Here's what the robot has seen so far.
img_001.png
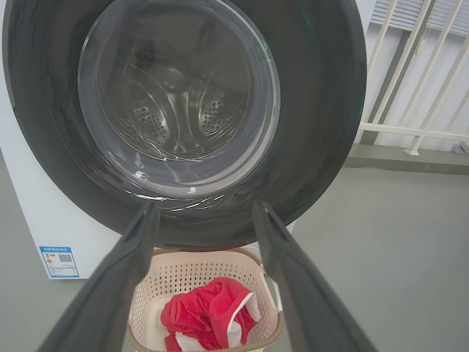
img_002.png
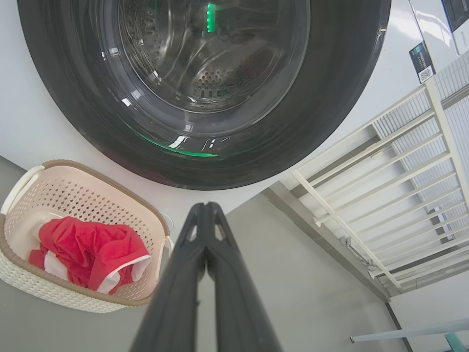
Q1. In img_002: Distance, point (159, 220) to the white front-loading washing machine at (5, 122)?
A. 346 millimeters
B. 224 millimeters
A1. A

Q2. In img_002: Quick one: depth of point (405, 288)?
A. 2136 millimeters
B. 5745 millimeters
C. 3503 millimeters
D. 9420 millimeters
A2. A

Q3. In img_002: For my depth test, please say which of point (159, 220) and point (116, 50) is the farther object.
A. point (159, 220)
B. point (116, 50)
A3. A

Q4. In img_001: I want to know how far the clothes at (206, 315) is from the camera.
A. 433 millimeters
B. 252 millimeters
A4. A

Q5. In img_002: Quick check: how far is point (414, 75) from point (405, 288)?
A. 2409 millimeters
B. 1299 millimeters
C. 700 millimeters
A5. A

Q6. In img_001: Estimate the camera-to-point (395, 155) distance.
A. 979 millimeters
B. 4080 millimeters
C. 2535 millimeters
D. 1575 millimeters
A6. D

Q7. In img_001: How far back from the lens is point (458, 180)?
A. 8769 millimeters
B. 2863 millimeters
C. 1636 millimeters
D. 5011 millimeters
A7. C

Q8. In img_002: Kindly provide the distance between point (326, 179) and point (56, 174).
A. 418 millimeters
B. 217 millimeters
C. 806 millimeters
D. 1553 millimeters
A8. D

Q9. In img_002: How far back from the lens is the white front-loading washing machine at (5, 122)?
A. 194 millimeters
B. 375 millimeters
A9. B

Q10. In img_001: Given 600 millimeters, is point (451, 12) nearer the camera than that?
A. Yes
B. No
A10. B

